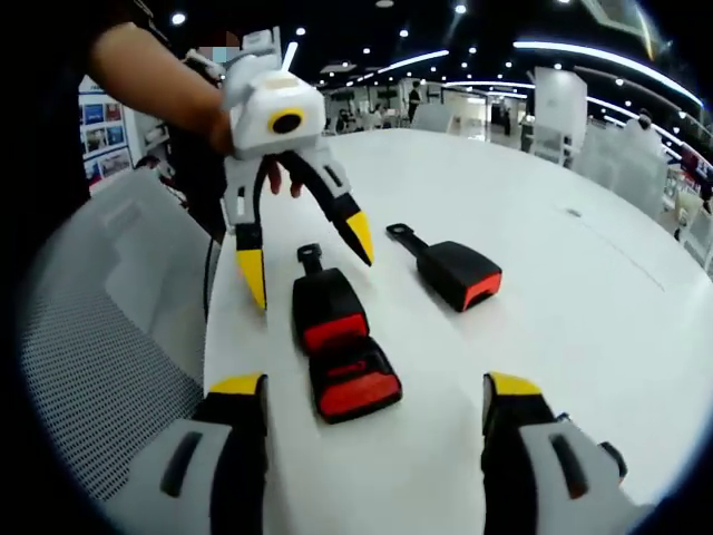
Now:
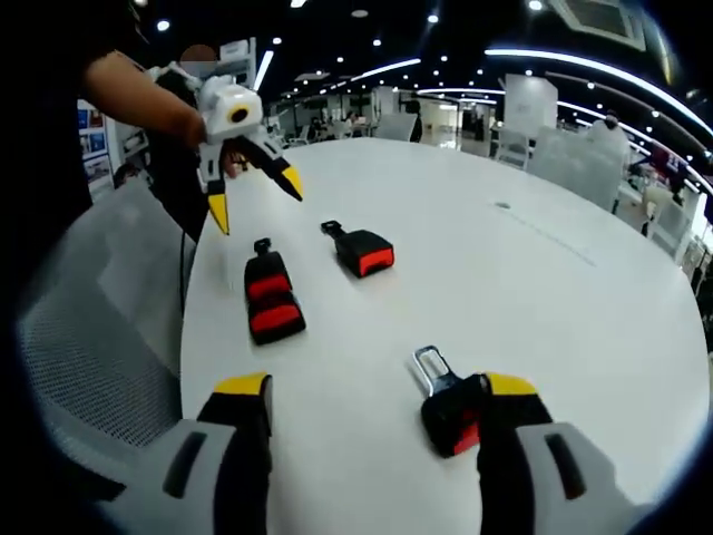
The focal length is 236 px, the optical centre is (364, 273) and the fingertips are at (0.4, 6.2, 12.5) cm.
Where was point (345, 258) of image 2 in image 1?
[438, 283]
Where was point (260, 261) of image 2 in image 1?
[314, 285]
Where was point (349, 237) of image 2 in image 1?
[437, 254]
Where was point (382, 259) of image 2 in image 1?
[489, 286]
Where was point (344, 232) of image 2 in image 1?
[424, 243]
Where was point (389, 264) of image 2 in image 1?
[494, 291]
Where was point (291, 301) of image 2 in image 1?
[380, 362]
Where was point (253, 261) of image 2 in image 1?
[303, 283]
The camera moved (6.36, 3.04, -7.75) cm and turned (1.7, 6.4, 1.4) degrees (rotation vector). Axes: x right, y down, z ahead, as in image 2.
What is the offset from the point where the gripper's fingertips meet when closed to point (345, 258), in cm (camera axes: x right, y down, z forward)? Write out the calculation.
In image 1: (438, 283)
Lens distortion: small
Without the rotation = (438, 283) rotated by (-1.7, -6.4, -1.4) degrees = (410, 288)
Parallax in x = 410 - 345 = 65 px
Pixels from centre = 410 - 364 = 46 px
Depth = (focal length * move right - pixels from centre * move ahead) / parallax = (236 * 6.36 - 46 * (-7.75)) / 65 = (1500.96 - (-356.5)) / 65 = 1857.46 / 65 = 28.6 cm
Right of the camera = (x - centre x) * depth / focal length = (345 - 364) * 28.6 / 236 = -2.3 cm
Down from the camera = (y - centre y) * depth / focal length = (258 - 273) * 28.6 / 236 = -1.8 cm
From the fingertips = (right, down, depth) - fingertips = (-2.3, -1.8, 28.6) - (0.4, 6.2, 12.5) = (-2.7, -8.0, 16.1) cm
Would the fingertips close on that exact spot? no
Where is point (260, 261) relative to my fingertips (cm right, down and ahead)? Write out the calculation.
In image 1: (314, 285)
Lens distortion: small
Without the rotation = (314, 285) rotated by (-1.7, -6.4, -1.4) degrees = (286, 294)
Parallax in y = 294 - 261 = 33 px
Pixels from centre = 294 - 273 = 21 px
Depth = (focal length * move down - pixels from centre * move ahead) / parallax = (236 * 3.04 - 21 * (-7.75)) / 33 = (717.44 - (-162.75)) / 33 = 880.19 / 33 = 26.7 cm
Right of the camera ≈ -12.7 cm
Down from the camera ≈ -1.5 cm
From the fingertips = (right, down, depth) - fingertips = (-12.7, -1.5, 26.7) - (0.4, 6.2, 12.5) = (-13.1, -7.7, 14.2) cm
Would the fingertips close on that exact spot? no
